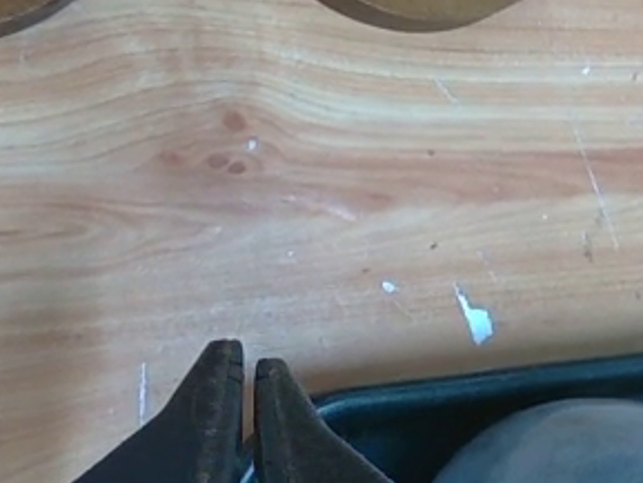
> Of the grey mug located at 637,481 and point 214,110, which is a longer way from the camera?
Point 214,110.
> How far off is the tray located at 592,377 from whoever took this picture?
0.221 m.
> What is the depth value of point 579,234?
0.254 m.
> How far away does point 632,190 sit from the point where this was shot?
0.262 m.
> How far is the grey mug located at 637,481 located from the tray located at 592,377?
0.054 m.
> What's the straight distance from point 214,110 over to point 490,377?
0.092 m.
> Between point 490,377 and point 604,277, which is nearer the lens?
Point 490,377.
